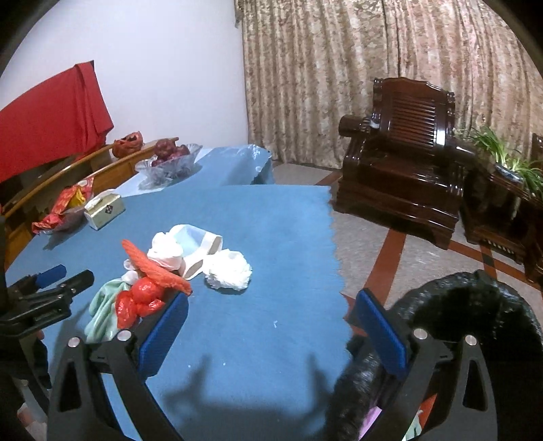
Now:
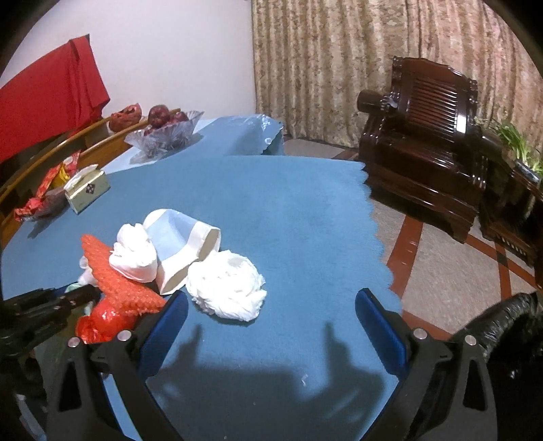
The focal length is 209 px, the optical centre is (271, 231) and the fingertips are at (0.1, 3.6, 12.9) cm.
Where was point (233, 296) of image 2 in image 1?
[231, 273]
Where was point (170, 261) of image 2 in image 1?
[189, 257]
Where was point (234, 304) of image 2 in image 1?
[232, 278]
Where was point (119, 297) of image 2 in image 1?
[160, 273]
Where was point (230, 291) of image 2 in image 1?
[229, 271]
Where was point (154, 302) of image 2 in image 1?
[181, 280]
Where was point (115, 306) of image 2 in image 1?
[157, 279]
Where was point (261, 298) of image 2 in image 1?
[249, 275]
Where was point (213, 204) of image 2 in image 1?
[215, 222]
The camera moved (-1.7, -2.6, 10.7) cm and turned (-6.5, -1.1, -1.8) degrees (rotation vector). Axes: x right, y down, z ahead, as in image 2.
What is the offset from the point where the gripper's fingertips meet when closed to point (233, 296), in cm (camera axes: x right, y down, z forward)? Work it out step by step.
Match in image 1: (231, 273)
Lens distortion: small
Corrected for the turn = (231, 273) rotated by (6.5, 1.1, 1.8) degrees = (235, 247)
Disparity in y = 247 − 296 = -49 px
Pixels from centre = 247 − 231 = 16 px
Depth = (focal length × move down − pixels from centre × move ahead) / disparity = (209 × (-2.6) − 16 × 10.7) / (-49) = (-543.4 − 171.2) / (-49) = -714.6 / (-49) = 14.6 cm
Right of the camera ≈ -2.8 cm
Down from the camera ≈ 4.8 cm
Offset = (right, down, depth) − fingertips = (-2.8, 4.8, 14.6) − (0.1, 3.6, 12.9) = (-2.9, 1.2, 1.7) cm
Is that point where the fingertips would close? maybe
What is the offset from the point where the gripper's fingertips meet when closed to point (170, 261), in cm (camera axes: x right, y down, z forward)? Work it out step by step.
Match in image 1: (189, 257)
Lens distortion: small
Corrected for the turn = (189, 257) rotated by (6.5, 1.1, 1.8) degrees = (194, 231)
Disparity in y = 231 − 261 = -30 px
Pixels from centre = 231 − 231 = 0 px
Depth = (focal length × move down − pixels from centre × move ahead) / disparity = (209 × (-2.6) − 0 × 10.7) / (-30) = (-543.4 − 0) / (-30) = -543.4 / (-30) = 18.1 cm
Right of the camera ≈ -9.6 cm
Down from the camera ≈ 2.9 cm
Offset = (right, down, depth) − fingertips = (-9.6, 2.9, 18.1) − (0.1, 3.6, 12.9) = (-9.7, -0.7, 5.2) cm
Is that point where the fingertips would close? no
